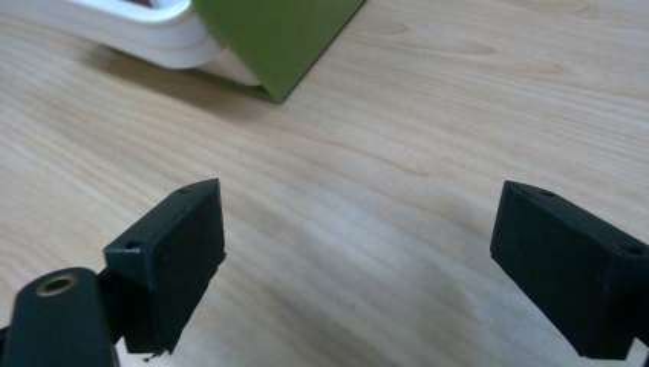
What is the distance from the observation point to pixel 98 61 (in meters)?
0.20

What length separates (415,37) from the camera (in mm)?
191

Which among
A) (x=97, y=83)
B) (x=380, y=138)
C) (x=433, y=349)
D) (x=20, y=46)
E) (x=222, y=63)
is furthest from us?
(x=20, y=46)

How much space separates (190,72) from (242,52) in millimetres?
77

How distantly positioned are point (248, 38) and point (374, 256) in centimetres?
9.3

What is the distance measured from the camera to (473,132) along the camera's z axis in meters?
0.15

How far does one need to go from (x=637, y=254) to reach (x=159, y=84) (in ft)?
0.66

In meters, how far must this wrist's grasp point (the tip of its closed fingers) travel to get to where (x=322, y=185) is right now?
0.03

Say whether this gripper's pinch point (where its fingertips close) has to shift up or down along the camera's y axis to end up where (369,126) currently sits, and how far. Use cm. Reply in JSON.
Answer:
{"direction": "up", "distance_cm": 3.3}

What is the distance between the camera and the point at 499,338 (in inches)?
4.08

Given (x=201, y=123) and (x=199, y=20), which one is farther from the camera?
(x=201, y=123)

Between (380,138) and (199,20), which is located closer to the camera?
(199,20)

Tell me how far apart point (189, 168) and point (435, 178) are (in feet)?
0.35

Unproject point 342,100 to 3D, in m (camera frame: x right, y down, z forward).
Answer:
(0.009, -0.041, 0.166)

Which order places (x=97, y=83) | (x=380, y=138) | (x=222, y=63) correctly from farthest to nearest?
(x=97, y=83), (x=380, y=138), (x=222, y=63)

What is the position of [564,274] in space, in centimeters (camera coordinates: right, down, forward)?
(5.2, 2.0, 7.1)

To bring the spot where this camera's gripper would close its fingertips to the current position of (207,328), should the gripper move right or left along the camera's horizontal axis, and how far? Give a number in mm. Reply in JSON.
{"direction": "left", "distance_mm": 48}

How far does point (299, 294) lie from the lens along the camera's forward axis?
0.377 ft

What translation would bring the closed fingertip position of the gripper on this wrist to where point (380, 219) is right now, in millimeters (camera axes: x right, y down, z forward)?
(13, 7, 16)

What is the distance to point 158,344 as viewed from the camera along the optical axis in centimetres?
5.9

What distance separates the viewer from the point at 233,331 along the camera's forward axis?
0.11 metres

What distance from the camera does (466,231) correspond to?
124 mm

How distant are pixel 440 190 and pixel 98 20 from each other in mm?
144

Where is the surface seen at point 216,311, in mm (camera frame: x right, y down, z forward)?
(-37, 44, 113)

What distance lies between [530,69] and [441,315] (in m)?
0.14

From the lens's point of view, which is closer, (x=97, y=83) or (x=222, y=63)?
(x=222, y=63)

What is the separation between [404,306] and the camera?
11.1 cm
